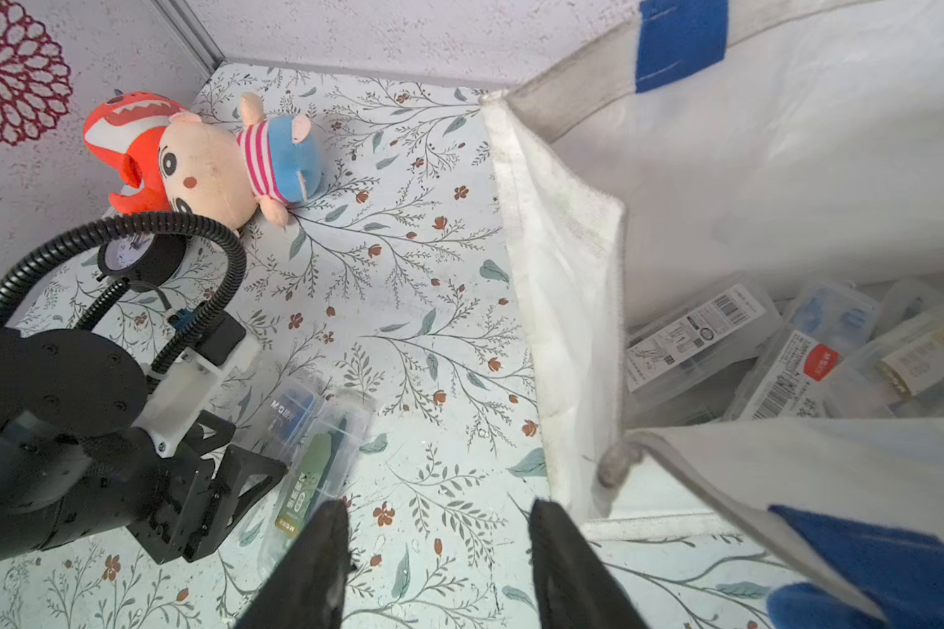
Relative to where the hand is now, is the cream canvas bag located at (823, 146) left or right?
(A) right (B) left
A
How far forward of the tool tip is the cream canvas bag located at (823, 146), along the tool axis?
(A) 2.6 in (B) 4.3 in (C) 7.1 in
C
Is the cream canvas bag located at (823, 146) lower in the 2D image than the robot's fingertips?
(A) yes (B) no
B
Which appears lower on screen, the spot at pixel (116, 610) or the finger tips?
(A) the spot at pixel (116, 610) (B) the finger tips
A
